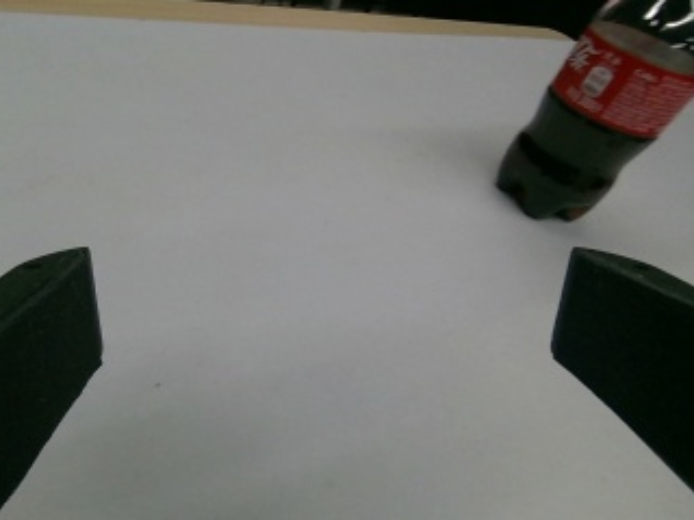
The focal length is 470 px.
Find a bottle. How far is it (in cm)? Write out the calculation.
Position in the image: (612, 102)
Endpoints: (570, 54), (659, 134)
Apparent size = sqrt((659 - 570)**2 + (134 - 54)**2) = 120 px
Physical size ~ 6.2 cm
Depth = focal length * physical size / apparent size = 470 * 6.2 / 120 = 24.3 cm
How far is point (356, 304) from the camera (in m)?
0.20
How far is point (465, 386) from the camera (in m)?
0.19
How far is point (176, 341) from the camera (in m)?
0.17
